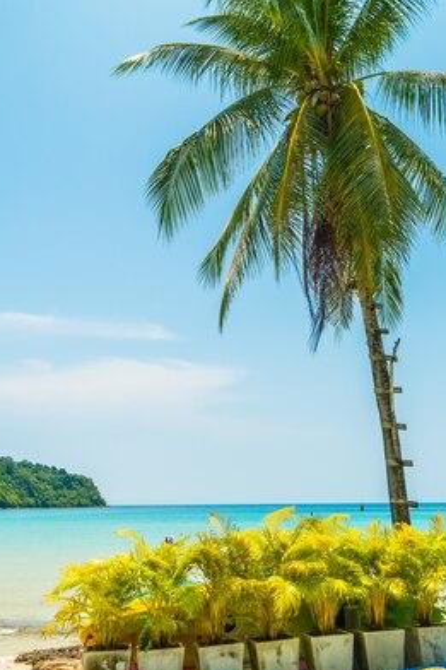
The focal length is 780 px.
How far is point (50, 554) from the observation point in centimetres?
4075

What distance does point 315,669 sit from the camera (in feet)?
23.5

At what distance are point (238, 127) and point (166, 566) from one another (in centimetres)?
698

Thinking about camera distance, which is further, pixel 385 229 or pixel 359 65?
pixel 359 65

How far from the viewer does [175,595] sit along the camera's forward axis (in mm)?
6774

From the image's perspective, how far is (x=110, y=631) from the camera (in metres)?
6.94

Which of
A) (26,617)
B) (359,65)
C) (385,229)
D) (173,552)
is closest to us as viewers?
(173,552)

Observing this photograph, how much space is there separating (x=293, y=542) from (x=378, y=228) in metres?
4.06

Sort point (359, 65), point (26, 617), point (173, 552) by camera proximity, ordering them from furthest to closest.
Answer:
point (26, 617)
point (359, 65)
point (173, 552)

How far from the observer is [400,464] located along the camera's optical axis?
33.9 feet

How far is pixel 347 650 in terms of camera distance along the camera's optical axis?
7.27m

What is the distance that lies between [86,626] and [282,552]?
1862 mm

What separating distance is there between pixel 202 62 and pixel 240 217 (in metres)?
2.43

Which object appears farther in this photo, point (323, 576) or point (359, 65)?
point (359, 65)

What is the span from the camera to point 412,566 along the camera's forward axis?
7580 mm

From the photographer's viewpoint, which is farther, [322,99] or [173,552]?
[322,99]

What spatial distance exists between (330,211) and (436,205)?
1.79m

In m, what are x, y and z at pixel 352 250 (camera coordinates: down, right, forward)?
(-1.12, 1.71, 10.17)

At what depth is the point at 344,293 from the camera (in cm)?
1158

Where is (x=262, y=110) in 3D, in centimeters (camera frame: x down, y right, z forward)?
(-337, 59, 1156)

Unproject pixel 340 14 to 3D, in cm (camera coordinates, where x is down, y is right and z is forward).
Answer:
(-455, 167, 1084)

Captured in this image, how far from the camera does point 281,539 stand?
7530 mm

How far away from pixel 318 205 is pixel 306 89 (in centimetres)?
170
